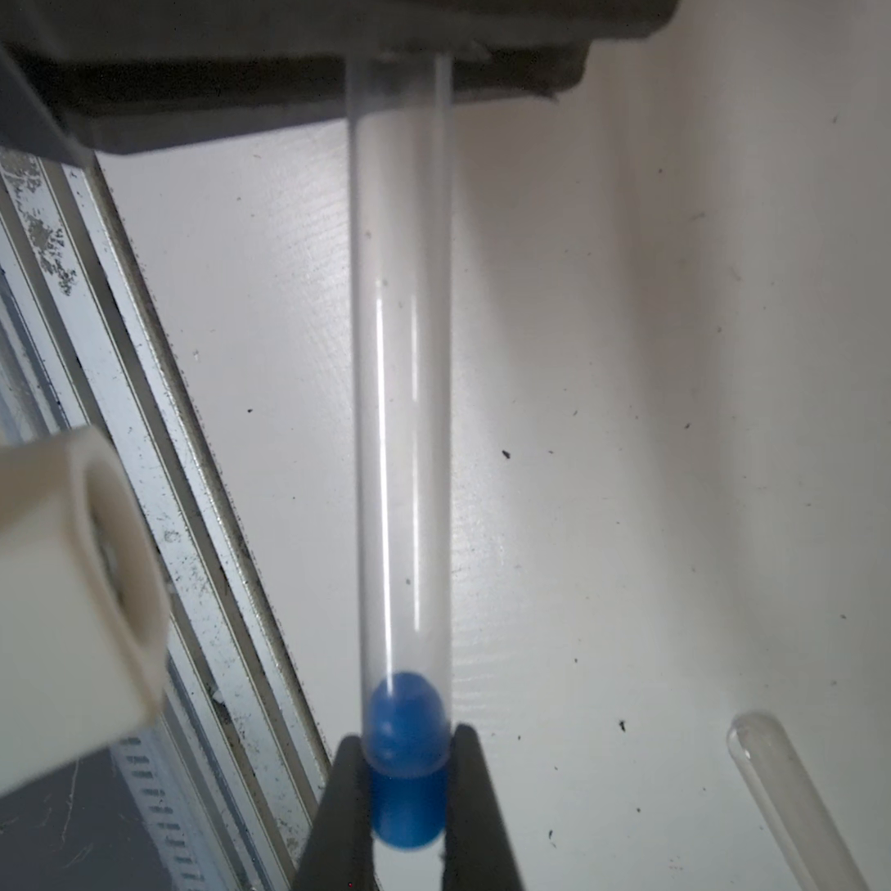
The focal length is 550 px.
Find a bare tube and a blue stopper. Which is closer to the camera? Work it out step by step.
Bare tube: pixel (775, 775), depth ≈ 18.8 cm
Blue stopper: pixel (404, 758), depth ≈ 8.4 cm
Compare the depths: 8.4 < 18.8
Answer: blue stopper
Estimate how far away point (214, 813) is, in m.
0.28
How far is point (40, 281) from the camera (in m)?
0.22
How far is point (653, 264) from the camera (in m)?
0.15
